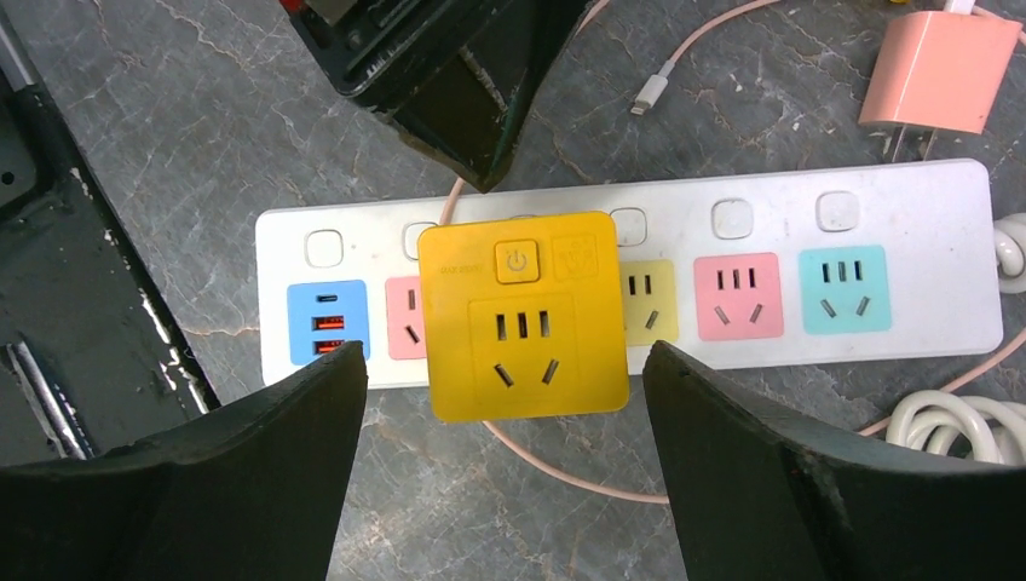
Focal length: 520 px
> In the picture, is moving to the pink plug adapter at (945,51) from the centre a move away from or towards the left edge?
Away from.
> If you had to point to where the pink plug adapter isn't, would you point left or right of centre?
Left.
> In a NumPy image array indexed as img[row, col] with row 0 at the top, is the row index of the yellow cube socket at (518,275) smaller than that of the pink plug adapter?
No.
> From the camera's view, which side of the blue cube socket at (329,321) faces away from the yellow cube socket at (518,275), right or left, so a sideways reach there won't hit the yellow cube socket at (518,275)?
Left.
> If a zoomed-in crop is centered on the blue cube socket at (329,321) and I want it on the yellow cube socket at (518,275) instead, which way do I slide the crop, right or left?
Right.
